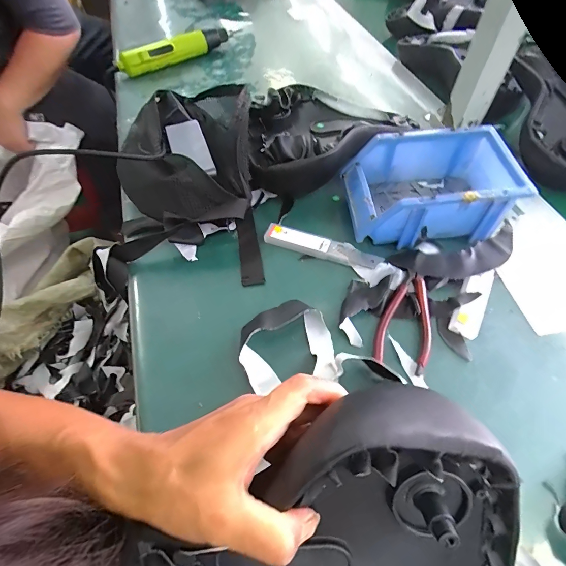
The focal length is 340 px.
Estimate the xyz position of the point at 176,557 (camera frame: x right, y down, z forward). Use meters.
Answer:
(-0.063, 0.161, 0.198)

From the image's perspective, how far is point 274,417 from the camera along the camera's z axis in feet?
0.600

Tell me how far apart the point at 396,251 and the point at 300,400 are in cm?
26.6

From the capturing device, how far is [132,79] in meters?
0.712

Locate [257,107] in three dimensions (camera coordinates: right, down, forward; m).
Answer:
(-0.037, -0.255, 0.491)

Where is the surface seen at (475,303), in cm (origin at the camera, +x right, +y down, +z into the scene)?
(20.1, 2.1, 35.2)

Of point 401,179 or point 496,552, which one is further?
point 401,179

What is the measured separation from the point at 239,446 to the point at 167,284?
0.877ft

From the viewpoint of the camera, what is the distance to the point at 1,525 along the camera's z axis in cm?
14.3

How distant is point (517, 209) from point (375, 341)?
0.902 feet

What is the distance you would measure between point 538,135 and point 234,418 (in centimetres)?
53.2

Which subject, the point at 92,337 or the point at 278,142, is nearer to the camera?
the point at 278,142

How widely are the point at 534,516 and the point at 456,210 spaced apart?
0.928ft

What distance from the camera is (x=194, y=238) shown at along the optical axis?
42.3 cm

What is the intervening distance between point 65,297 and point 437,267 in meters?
0.775

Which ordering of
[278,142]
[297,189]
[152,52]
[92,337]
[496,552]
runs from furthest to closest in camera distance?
[92,337], [152,52], [297,189], [278,142], [496,552]

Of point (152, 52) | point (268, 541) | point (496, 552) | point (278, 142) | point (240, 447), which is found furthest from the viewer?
point (152, 52)

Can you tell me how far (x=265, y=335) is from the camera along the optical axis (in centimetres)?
34.9

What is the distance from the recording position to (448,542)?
0.503ft

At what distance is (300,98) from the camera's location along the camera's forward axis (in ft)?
1.654

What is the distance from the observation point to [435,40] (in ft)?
2.120

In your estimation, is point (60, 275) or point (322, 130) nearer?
point (322, 130)

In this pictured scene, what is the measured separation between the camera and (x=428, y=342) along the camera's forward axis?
336 millimetres
